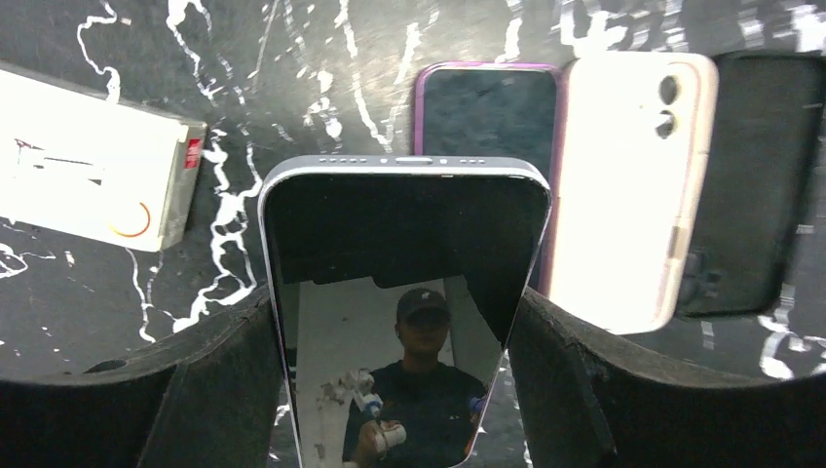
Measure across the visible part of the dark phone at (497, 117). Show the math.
Real size ≈ 7.0 cm
Endpoints: (415, 110), (554, 122)
Apparent size = √((554 − 415)² + (122 − 110)²) = 140 px
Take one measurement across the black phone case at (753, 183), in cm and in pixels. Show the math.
Real size ≈ 15.4 cm
Endpoints: (734, 313), (774, 52)
Apparent size = √((774 − 734)² + (313 − 52)²) = 264 px
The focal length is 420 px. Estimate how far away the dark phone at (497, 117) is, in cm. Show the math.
Depth = focal length × real size ÷ apparent size = 420 × 7.0 ÷ 140 = 21.0 cm
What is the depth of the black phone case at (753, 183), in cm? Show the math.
Depth = focal length × real size ÷ apparent size = 420 × 15.4 ÷ 264 = 24.5 cm
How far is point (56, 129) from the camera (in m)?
0.154
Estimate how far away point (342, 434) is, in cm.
14.4
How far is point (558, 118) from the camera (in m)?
0.210
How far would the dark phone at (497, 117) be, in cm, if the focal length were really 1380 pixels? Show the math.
Depth = focal length × real size ÷ apparent size = 1380 × 7.0 ÷ 140 = 69.0 cm
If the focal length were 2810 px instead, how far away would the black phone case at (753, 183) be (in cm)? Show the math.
Depth = focal length × real size ÷ apparent size = 2810 × 15.4 ÷ 264 = 163.9 cm
